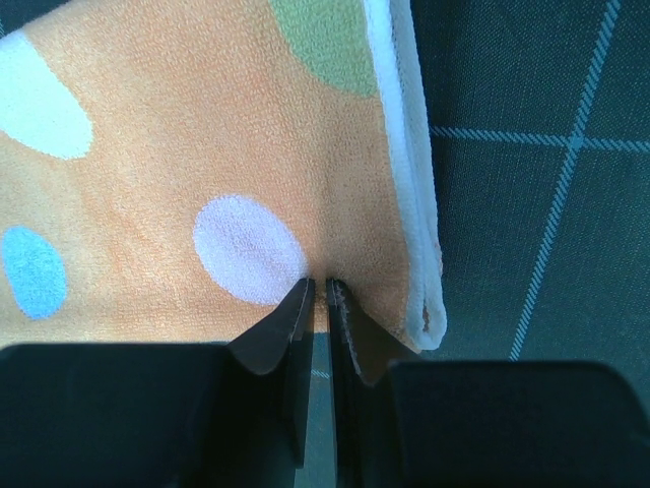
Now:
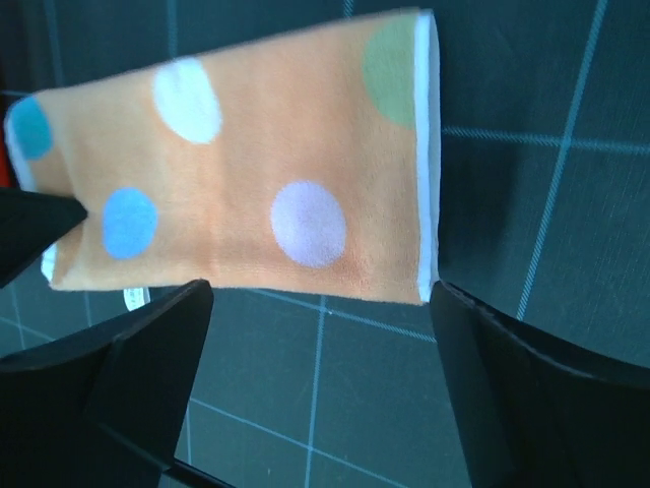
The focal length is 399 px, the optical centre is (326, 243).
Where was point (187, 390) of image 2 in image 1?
on the gripper
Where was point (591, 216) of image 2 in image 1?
[609, 245]
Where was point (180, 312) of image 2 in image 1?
on the gripper
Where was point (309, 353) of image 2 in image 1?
hidden
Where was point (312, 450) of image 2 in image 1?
out of view
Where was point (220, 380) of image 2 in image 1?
hidden
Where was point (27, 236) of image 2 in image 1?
out of view
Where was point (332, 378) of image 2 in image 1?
hidden
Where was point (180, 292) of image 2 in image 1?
on the gripper
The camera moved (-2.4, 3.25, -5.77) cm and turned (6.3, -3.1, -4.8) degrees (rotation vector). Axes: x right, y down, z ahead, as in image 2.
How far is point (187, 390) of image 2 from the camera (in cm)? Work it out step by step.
In image 1: it moves with the camera, so can't triangulate
Depth by eye ≈ 12.6 cm
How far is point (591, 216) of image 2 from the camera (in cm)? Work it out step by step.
In image 1: (609, 245)
Lens distortion: small
With the camera's turn undone = (609, 245) rotated by (-6.3, 3.1, 4.8) degrees = (643, 316)
Shift in y = 316 − 216 = 100 px
Pixels from centre = 316 − 243 = 73 px
Depth = (focal length × move down − pixels from centre × move ahead) ÷ shift = (399 × 3.25 − 73 × (-5.77)) ÷ 100 = (1296.75 − (-421.21)) ÷ 100 = 1717.96 ÷ 100 = 17.2 cm
